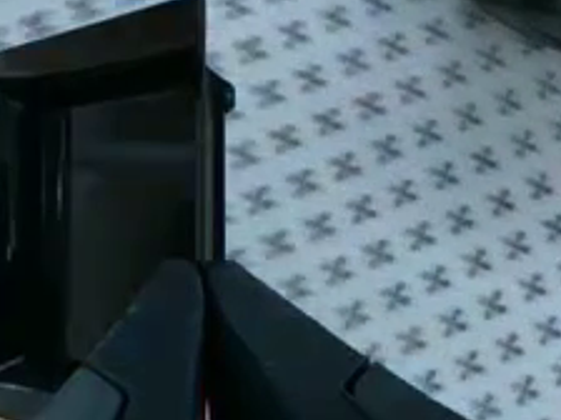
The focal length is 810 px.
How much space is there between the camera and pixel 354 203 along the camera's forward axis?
0.658 ft

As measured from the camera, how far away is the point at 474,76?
0.21 meters

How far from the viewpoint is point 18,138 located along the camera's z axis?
0.14 metres

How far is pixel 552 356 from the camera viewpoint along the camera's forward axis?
0.699 feet

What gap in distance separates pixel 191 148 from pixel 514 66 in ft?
0.36

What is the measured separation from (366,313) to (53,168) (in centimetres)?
8.9

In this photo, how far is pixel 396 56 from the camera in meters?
0.20

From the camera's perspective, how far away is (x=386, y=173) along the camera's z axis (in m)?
0.20

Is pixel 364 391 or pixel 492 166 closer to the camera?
pixel 364 391

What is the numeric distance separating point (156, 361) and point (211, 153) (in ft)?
0.17

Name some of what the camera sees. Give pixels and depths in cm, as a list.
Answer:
- small square black plate (73, 221): 14.1 cm

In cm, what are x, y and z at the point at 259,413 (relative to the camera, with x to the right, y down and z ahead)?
(-0.2, 1.9, 7.9)

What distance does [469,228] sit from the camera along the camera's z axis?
0.21 m

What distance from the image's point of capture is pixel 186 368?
7.5 centimetres

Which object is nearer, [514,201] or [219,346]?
[219,346]

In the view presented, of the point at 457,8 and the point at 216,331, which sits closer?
the point at 216,331

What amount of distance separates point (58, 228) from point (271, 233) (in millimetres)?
65

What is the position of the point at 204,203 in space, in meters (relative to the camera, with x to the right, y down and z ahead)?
(-0.012, -0.001, 0.120)
